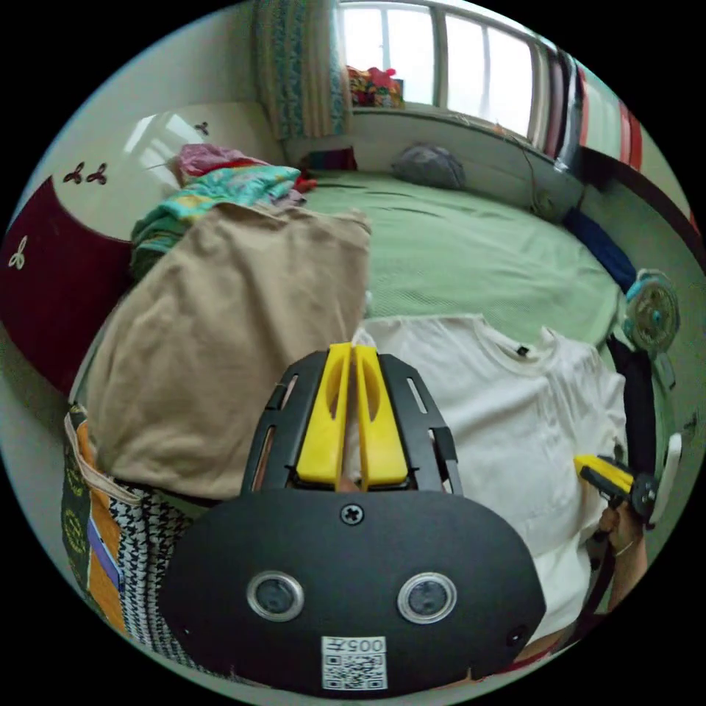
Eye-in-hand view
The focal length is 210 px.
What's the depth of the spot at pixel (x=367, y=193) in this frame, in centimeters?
Somewhere near 65.7 cm.
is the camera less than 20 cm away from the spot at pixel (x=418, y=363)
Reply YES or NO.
NO
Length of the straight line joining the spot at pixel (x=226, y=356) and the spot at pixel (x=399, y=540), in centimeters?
Around 16.5 cm, point to point.
